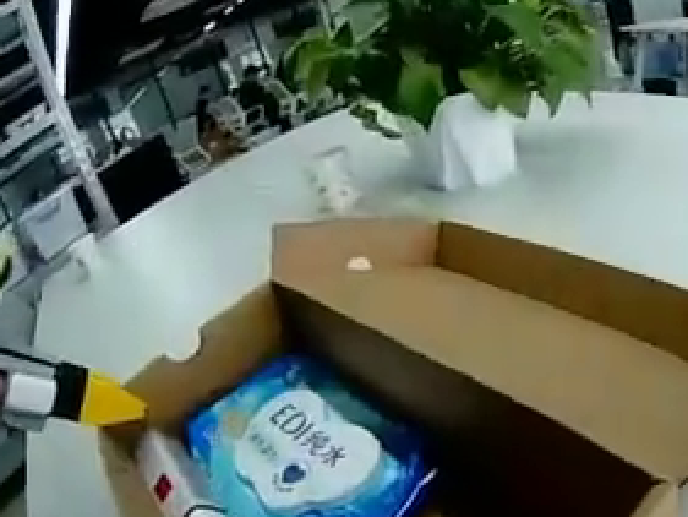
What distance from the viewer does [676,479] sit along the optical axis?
0.120 meters

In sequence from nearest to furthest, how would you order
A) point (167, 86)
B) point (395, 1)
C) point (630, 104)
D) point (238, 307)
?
point (238, 307), point (395, 1), point (630, 104), point (167, 86)

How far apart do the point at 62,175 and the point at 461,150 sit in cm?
503.9

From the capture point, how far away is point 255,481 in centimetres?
28.0

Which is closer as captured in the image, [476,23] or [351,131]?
[476,23]

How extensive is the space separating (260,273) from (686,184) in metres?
0.519

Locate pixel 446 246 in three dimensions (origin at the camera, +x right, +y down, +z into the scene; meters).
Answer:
(0.085, -0.011, 0.426)

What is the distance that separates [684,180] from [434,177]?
317 mm

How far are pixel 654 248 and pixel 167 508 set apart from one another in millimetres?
427

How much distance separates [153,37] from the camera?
5800mm

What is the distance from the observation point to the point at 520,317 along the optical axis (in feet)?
1.036

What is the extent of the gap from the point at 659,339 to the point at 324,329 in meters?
0.205

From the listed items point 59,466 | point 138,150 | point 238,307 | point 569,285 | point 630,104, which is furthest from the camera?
point 138,150

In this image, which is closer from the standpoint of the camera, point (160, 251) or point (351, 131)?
point (160, 251)

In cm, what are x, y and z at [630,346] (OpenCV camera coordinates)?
(16.7, 4.7, 26.7)

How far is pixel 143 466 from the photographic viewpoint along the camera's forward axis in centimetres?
29.8

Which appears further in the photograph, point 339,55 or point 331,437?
point 339,55

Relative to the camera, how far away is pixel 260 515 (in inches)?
10.18

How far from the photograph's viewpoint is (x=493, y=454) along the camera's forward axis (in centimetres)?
20.5

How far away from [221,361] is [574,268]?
0.248 m

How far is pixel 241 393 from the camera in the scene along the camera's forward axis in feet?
1.145

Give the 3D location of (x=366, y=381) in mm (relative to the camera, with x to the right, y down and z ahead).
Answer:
(12, 71, 295)

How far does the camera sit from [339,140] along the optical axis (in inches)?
50.79
